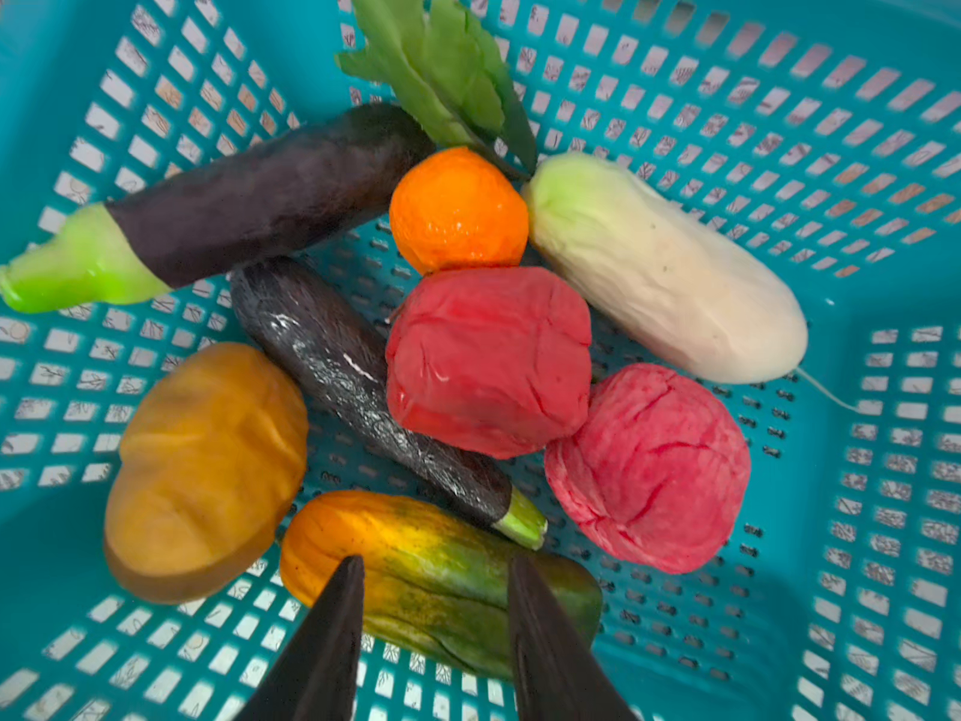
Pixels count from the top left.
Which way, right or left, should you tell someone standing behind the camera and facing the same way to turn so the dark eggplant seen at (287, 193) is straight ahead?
left

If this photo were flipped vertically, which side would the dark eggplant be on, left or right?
left

